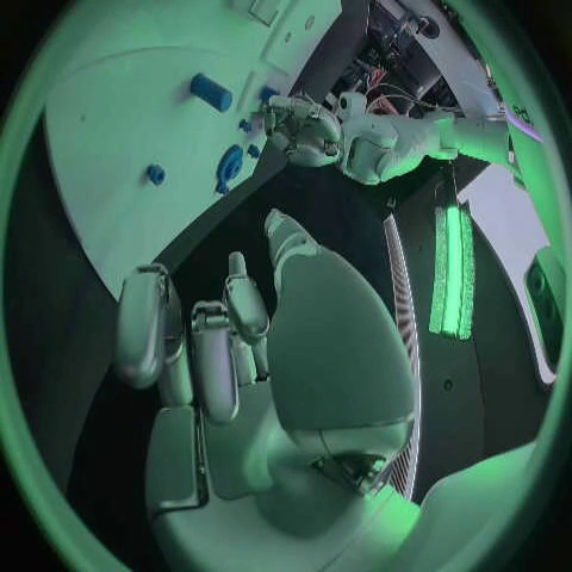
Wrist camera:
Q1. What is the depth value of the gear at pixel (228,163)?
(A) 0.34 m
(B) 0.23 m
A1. (B)

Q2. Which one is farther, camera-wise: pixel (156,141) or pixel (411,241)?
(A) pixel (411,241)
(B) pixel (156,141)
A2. (A)

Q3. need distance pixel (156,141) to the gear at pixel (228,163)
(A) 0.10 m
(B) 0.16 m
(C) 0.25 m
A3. (B)

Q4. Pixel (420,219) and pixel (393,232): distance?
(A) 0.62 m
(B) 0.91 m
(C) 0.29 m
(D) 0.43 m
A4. (D)

